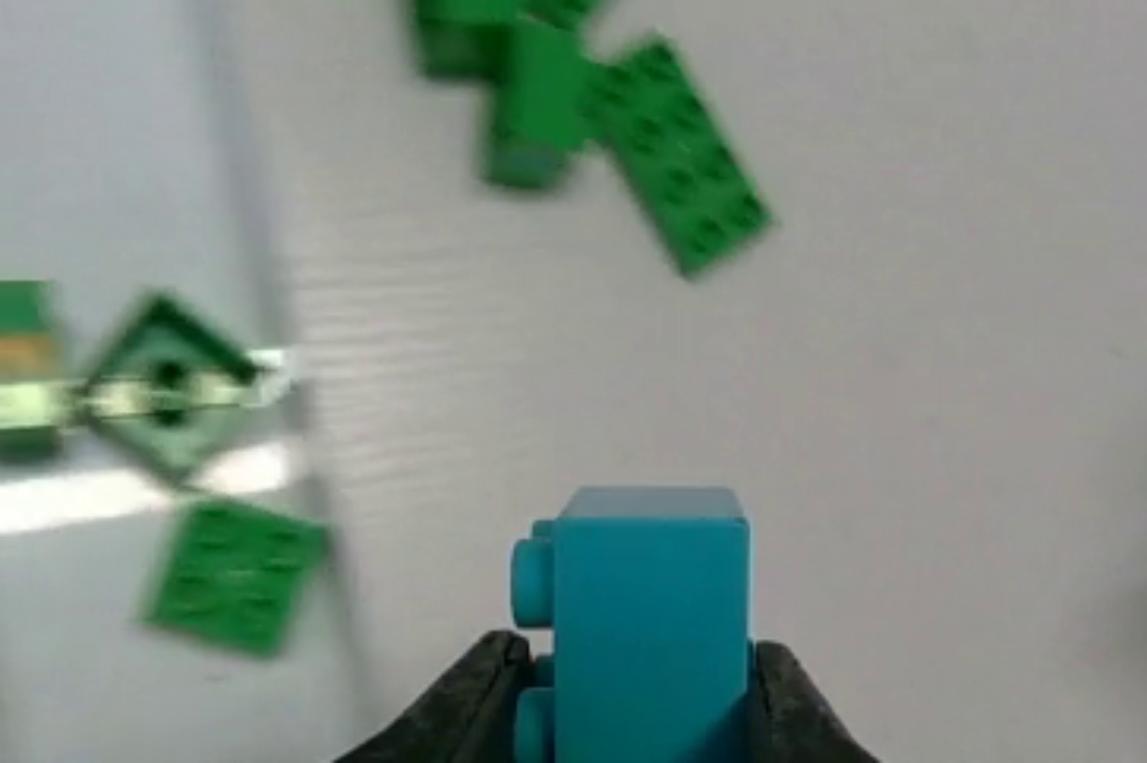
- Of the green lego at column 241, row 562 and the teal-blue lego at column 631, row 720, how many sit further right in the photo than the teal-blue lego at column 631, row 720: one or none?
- none
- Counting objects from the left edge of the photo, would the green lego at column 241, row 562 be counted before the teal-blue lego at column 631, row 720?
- yes
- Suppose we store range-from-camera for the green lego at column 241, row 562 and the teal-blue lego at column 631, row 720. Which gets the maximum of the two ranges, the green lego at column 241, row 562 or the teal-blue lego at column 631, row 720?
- the green lego
